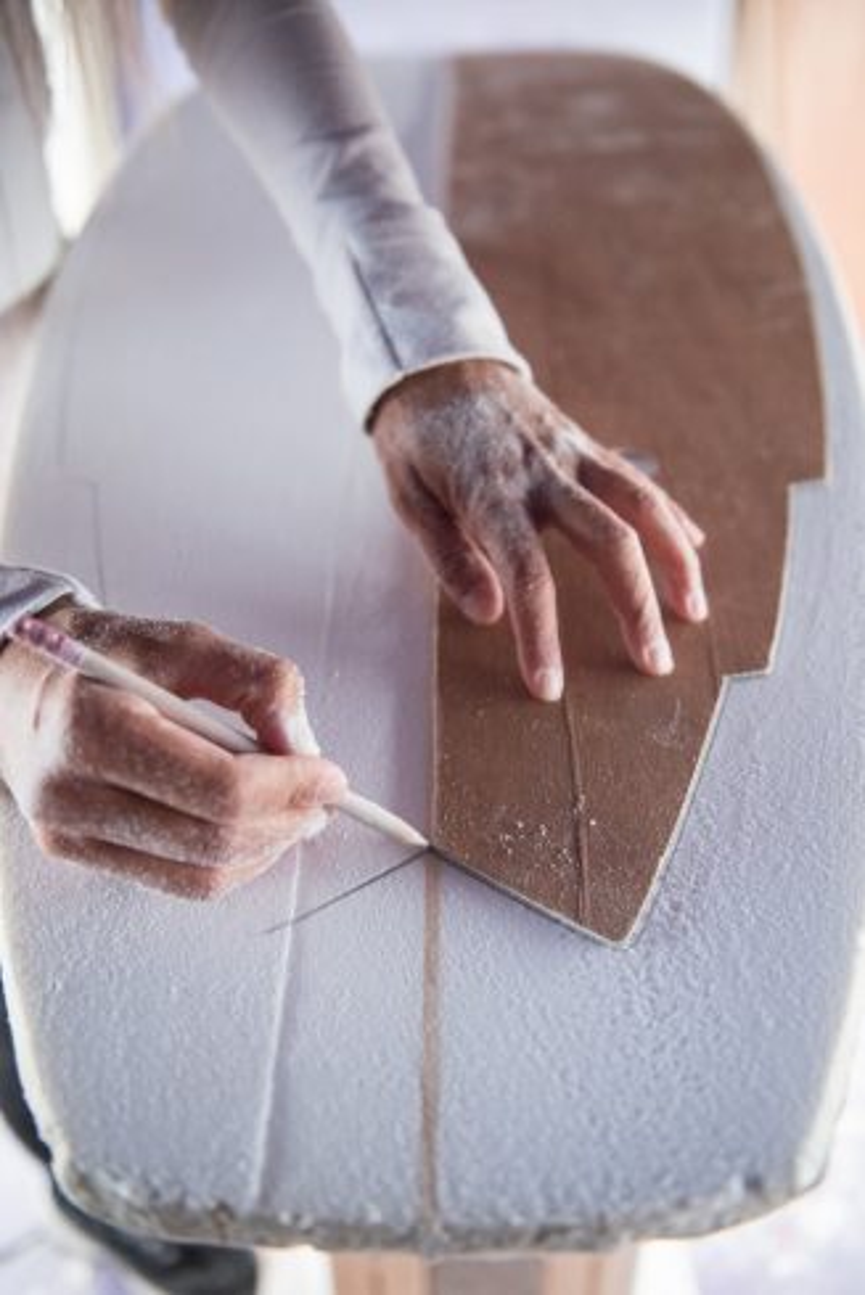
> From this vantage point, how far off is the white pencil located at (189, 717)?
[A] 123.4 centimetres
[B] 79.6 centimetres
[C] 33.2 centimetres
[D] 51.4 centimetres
B
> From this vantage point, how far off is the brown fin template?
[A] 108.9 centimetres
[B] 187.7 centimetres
A
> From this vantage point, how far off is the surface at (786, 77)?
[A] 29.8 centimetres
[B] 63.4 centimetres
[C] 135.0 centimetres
C
